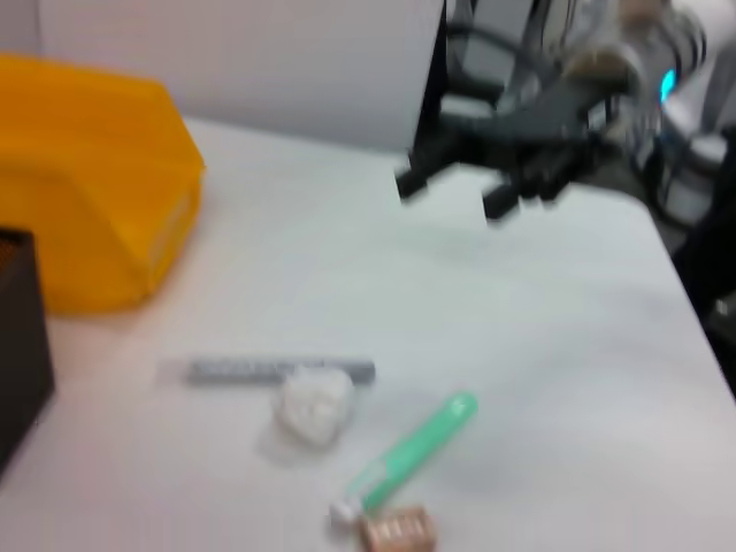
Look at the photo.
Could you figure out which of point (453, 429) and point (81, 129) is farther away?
point (81, 129)
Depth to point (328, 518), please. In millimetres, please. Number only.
353
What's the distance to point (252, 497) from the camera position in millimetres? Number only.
356
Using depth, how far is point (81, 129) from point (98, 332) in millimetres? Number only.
158
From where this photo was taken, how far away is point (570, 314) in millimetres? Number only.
534
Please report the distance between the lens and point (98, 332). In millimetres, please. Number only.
442
